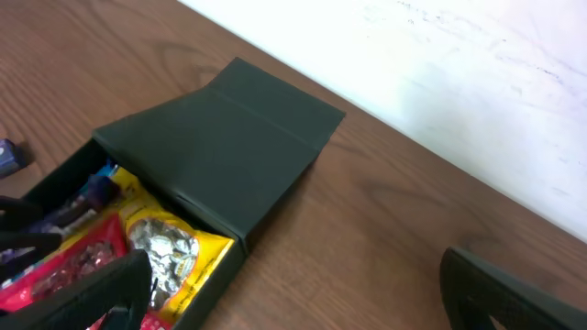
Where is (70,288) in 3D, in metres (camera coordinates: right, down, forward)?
(-0.052, 0.029, 0.069)

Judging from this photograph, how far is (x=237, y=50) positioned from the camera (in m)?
0.491

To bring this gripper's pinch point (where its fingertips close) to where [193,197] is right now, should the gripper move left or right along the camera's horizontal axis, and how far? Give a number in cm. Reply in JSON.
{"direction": "left", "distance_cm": 9.3}

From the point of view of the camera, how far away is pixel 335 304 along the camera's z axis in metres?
0.322

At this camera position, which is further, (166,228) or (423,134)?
(423,134)

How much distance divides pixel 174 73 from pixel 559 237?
0.576m

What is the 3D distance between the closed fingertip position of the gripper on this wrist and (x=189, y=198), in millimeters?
215

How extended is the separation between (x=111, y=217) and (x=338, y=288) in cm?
24.8

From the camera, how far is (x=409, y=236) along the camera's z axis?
36.2 cm

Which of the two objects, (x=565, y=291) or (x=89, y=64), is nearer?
(x=565, y=291)

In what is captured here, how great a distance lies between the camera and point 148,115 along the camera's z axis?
35.6 cm

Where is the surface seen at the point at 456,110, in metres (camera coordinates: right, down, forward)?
(0.217, -0.069, 0.387)

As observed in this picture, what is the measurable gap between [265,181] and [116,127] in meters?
0.174

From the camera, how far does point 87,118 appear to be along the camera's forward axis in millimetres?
413

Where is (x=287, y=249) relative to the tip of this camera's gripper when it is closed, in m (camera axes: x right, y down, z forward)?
(-0.004, 0.066, 0.252)

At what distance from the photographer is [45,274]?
0.823ft

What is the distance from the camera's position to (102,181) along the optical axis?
30.1cm

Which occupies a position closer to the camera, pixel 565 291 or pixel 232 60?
pixel 565 291

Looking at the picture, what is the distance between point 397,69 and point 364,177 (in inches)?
6.08

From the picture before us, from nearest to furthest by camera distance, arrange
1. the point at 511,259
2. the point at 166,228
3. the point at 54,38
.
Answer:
1. the point at 166,228
2. the point at 511,259
3. the point at 54,38

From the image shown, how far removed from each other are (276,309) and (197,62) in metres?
0.377

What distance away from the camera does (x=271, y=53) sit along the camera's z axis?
0.529 m

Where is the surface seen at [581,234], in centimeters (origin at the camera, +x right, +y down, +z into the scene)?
(38.1, 9.3, 38.6)

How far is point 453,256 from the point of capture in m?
0.088

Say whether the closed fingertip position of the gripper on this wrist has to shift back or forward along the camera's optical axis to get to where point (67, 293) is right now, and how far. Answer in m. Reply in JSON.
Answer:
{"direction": "back", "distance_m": 0.028}

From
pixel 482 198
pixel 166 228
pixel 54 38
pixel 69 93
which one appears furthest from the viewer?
pixel 54 38

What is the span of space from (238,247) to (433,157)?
0.967 ft
